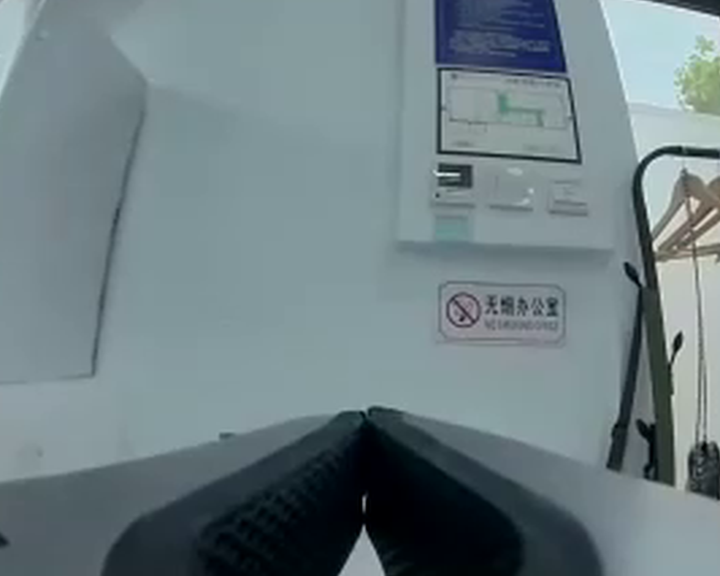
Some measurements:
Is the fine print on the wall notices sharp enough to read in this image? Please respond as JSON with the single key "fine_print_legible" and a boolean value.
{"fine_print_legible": false}
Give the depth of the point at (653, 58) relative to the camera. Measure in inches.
Roughly 45.9 in.
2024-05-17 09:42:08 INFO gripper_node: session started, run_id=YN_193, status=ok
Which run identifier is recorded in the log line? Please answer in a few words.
Run identifier YN_193
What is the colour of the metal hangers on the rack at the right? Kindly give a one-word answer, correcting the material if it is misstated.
Wooden
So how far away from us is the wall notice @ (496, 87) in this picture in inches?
The wall notice @ (496, 87) sits about 29.9 in away.
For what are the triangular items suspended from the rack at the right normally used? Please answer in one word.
Clothes
